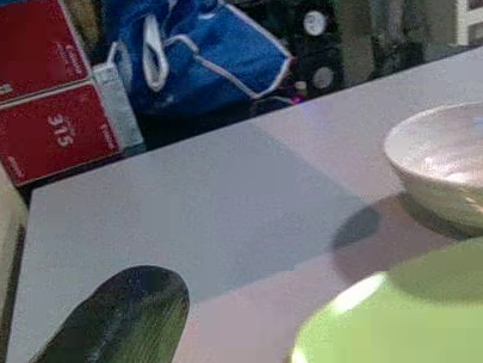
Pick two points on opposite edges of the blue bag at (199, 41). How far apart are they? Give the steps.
Physical size: about 26.5 cm
Endpoints: (109, 41), (277, 41)
Size in the image = 277 - 109 = 168 px
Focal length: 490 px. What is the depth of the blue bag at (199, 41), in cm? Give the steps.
Distance = focal length * physical size / size in the image = 490 * 26.5 / 168 = 77.3 cm
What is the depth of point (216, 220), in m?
0.443
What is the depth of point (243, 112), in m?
0.807
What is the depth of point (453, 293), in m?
0.288
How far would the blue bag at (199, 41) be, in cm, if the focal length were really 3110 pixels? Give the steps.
Distance = focal length * physical size / size in the image = 3110 * 26.5 / 168 = 490.6 cm
